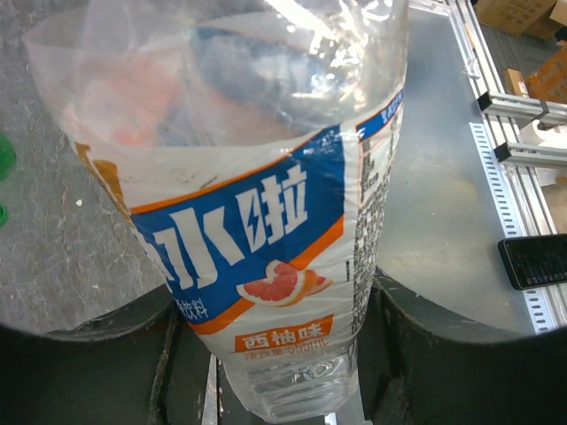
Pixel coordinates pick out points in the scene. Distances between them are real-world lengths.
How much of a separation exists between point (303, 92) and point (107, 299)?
378 mm

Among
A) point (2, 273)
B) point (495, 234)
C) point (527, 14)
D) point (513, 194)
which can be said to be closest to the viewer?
point (2, 273)

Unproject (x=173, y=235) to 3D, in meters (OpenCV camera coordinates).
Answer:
(-0.021, 0.004, 0.062)

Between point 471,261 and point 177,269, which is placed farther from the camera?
point 471,261

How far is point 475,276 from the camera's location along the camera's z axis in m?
0.515

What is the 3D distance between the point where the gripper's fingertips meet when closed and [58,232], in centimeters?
33.3

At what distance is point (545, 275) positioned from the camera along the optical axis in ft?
1.772

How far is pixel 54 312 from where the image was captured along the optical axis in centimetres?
34.5

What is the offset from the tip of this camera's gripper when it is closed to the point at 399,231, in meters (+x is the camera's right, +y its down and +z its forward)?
(0.162, 0.007, 0.355)

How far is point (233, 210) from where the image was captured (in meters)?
0.060

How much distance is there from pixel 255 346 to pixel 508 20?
9.869 ft

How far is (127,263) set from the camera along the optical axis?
15.03 inches

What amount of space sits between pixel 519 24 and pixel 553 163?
2350mm

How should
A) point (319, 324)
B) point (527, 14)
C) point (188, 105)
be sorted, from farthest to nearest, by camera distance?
point (527, 14) → point (319, 324) → point (188, 105)

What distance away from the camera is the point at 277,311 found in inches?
3.02

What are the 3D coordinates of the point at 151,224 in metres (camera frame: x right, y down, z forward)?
(-0.024, 0.002, 0.060)

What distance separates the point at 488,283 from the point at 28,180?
2.040 feet

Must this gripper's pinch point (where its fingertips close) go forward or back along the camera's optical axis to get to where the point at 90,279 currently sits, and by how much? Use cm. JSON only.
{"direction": "forward", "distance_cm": 21.6}

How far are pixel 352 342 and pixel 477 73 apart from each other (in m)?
0.790

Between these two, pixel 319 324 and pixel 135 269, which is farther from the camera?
pixel 135 269

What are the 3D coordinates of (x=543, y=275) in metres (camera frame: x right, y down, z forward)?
(0.400, 0.098, 0.539)

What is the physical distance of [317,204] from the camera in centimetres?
6.0

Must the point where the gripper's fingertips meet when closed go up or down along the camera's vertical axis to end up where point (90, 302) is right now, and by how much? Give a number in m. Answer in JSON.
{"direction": "down", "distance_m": 0.073}

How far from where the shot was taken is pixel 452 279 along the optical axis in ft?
1.643

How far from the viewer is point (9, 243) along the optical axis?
354mm

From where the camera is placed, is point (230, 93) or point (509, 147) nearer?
point (230, 93)

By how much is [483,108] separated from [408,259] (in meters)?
0.384
